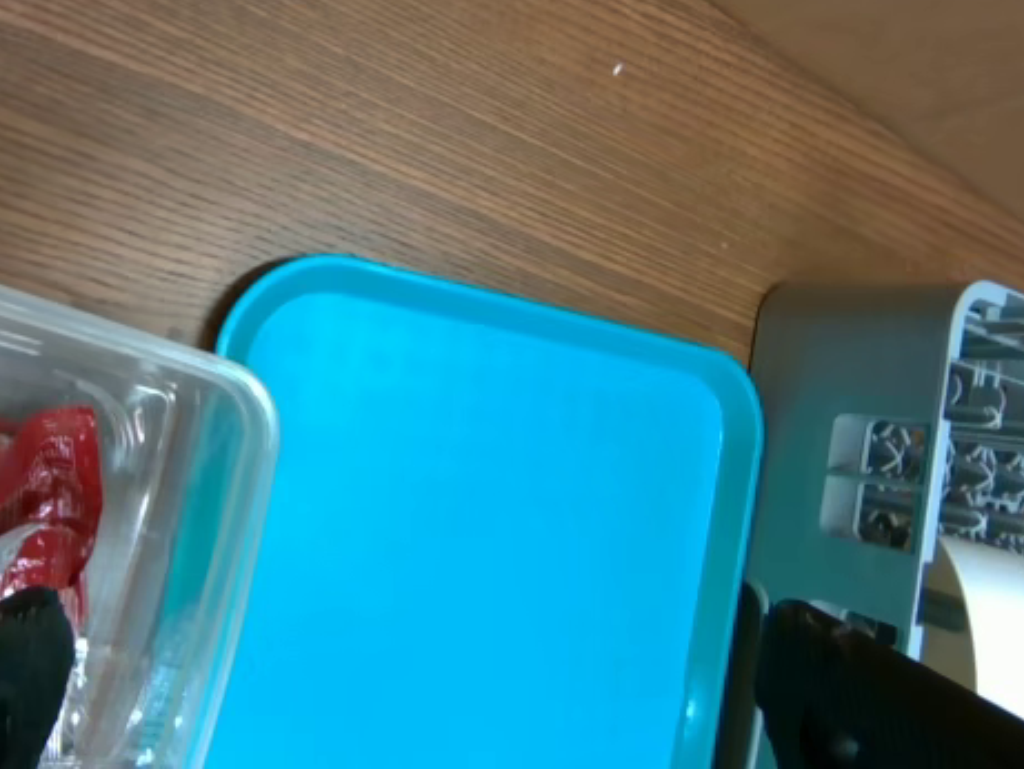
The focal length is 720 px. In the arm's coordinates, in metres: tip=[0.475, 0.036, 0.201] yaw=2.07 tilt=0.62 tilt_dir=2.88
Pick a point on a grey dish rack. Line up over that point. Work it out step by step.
Grey dish rack: at (942, 390)
Going straight down, the gripper lands at: (233, 492)
Gap right in the image ≈ 0.323 m
Gap up in the image ≈ 0.023 m
Image right, in the arm's axes = (cos(yaw), sin(yaw)) = (cos(2.07), sin(2.07)) = (-0.479, 0.878)
Image up, in the arm's axes = (-sin(yaw), cos(yaw)) = (-0.878, -0.479)
Move = gap right × image right + gap up × image up = 0.323 × (-0.479, 0.878) + 0.023 × (-0.878, -0.479) = (-0.175, 0.273) m
Target = tip + move = (0.475, 0.036) + (-0.175, 0.273) = (0.300, 0.309) m
Distance to move = √((-0.175)² + 0.273²) = 0.324 m
Lined up before moving (within 0.02 m)? 0.324 ≥ 0.02, so no
